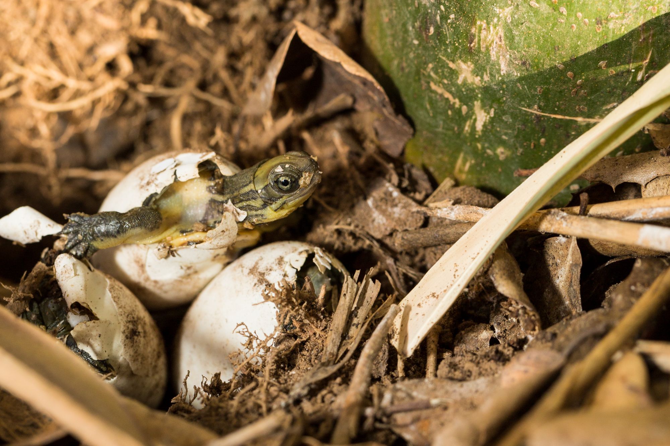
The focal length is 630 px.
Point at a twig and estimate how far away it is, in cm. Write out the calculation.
Location: (361, 381)
Edges: (338, 442), (392, 304)
Span in pixels = √((392 − 338)² + (442 − 304)²) = 148 px
True span ≈ 1.7 cm
Distance = focal length × true span ÷ span in pixels = 630 × 1.7 ÷ 148 = 7.2 cm
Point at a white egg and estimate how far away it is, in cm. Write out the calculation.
Location: (240, 307)
Edges: (174, 373), (307, 243)
Span in pixels = √((307 − 174)² + (373 − 243)²) = 186 px
True span ≈ 2.8 cm
Distance = focal length × true span ÷ span in pixels = 630 × 2.8 ÷ 186 = 9.5 cm
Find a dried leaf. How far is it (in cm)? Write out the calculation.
Location: (335, 86)
Edges: (274, 55), (411, 131)
Span in pixels = √((411 − 274)² + (131 − 55)²) = 157 px
True span ≈ 2.8 cm
Distance = focal length × true span ÷ span in pixels = 630 × 2.8 ÷ 157 = 11.2 cm
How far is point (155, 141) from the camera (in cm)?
14.5
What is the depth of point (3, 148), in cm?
13.9
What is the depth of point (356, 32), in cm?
12.2
